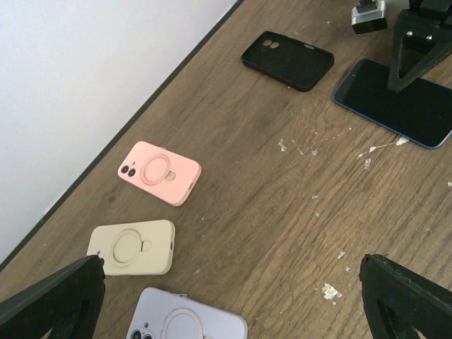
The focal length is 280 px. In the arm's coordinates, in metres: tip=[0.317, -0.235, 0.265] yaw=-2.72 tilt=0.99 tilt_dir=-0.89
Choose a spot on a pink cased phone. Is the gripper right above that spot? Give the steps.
Pink cased phone: pixel (164, 173)
Spot straight below the gripper: (315, 306)
Gap right in the image ≈ -0.203 m
Gap up in the image ≈ 0.197 m
Image right, in the arm's axes = (cos(yaw), sin(yaw)) = (cos(-2.72), sin(-2.72)) = (-0.912, -0.409)
Image up, in the arm's axes = (-sin(yaw), cos(yaw)) = (0.409, -0.912)
Move = gap right × image right + gap up × image up = -0.203 × (-0.912, -0.409) + 0.197 × (0.409, -0.912) = (0.266, -0.097) m
Goal = tip + move = (0.317, -0.235) + (0.266, -0.097) = (0.583, -0.332) m
Distance to move = √(0.266² + (-0.097)²) = 0.283 m
Lined up (within 0.02 m)? 0.283 ≥ 0.02, so no
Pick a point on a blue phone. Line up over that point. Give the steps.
Blue phone: pixel (417, 112)
Spot straight below the gripper: (315, 306)
Gap right in the image ≈ 0.157 m
Gap up in the image ≈ 0.211 m
Image right, in the arm's axes = (cos(yaw), sin(yaw)) = (cos(-2.72), sin(-2.72)) = (-0.912, -0.409)
Image up, in the arm's axes = (-sin(yaw), cos(yaw)) = (0.409, -0.912)
Move = gap right × image right + gap up × image up = 0.157 × (-0.912, -0.409) + 0.211 × (0.409, -0.912) = (-0.057, -0.257) m
Goal = tip + move = (0.317, -0.235) + (-0.057, -0.257) = (0.260, -0.492) m
Distance to move = √((-0.057)² + (-0.257)²) = 0.263 m
Lined up to begin with (within 0.02 m)? 0.263 ≥ 0.02, so no
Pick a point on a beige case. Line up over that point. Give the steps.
Beige case: pixel (137, 248)
Spot straight below the gripper: (315, 306)
Gap right in the image ≈ -0.238 m
Gap up in the image ≈ 0.081 m
Image right, in the arm's axes = (cos(yaw), sin(yaw)) = (cos(-2.72), sin(-2.72)) = (-0.912, -0.409)
Image up, in the arm's axes = (-sin(yaw), cos(yaw)) = (0.409, -0.912)
Move = gap right × image right + gap up × image up = -0.238 × (-0.912, -0.409) + 0.081 × (0.409, -0.912) = (0.250, 0.023) m
Goal = tip + move = (0.317, -0.235) + (0.250, 0.023) = (0.567, -0.212) m
Distance to move = √(0.250² + 0.023²) = 0.251 m
Lined up to begin with (within 0.02 m)? 0.251 ≥ 0.02, so no
